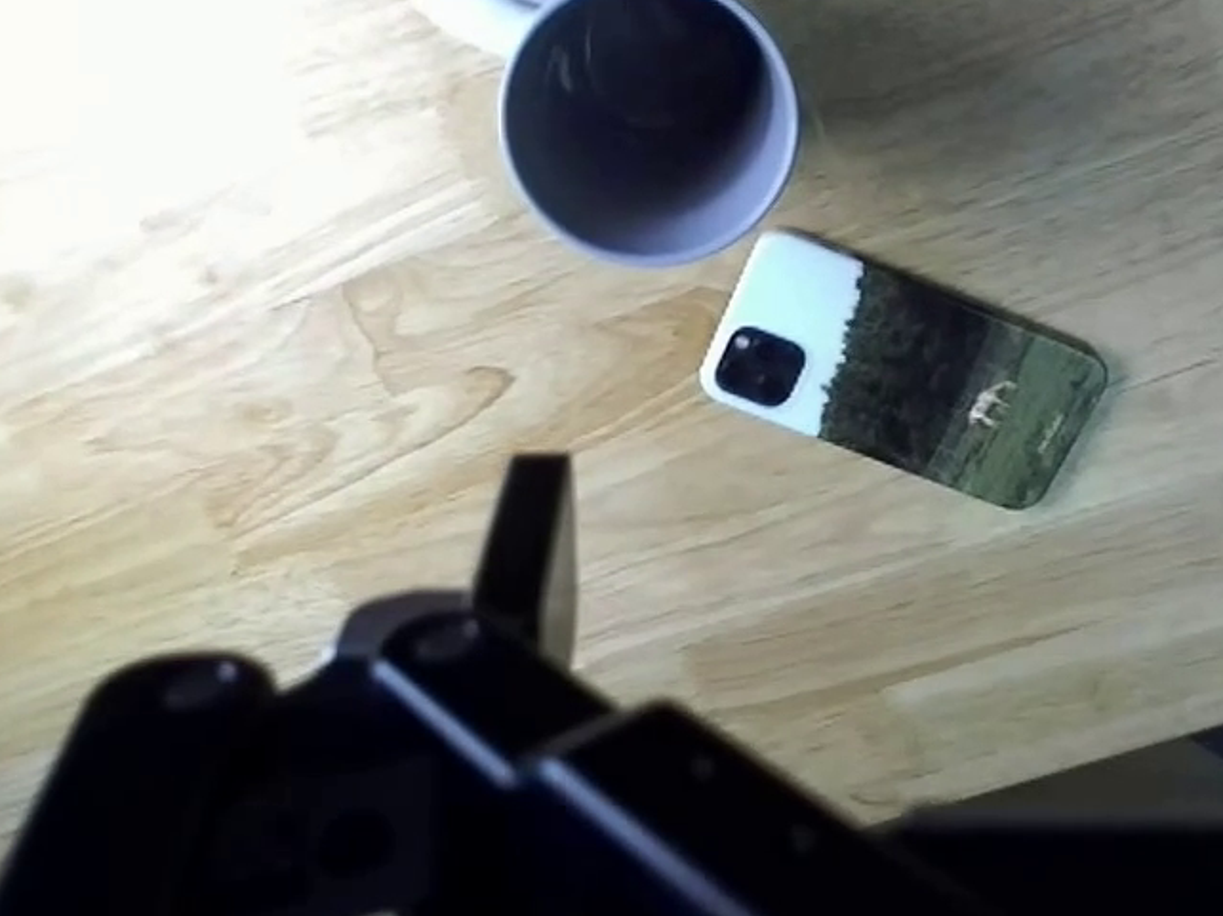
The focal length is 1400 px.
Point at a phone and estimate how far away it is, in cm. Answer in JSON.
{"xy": [905, 370], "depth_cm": 54.6}
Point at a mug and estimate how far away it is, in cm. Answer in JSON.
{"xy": [650, 115], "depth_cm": 51.4}
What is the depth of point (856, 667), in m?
0.61
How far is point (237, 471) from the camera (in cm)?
57.5
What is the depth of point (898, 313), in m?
0.54
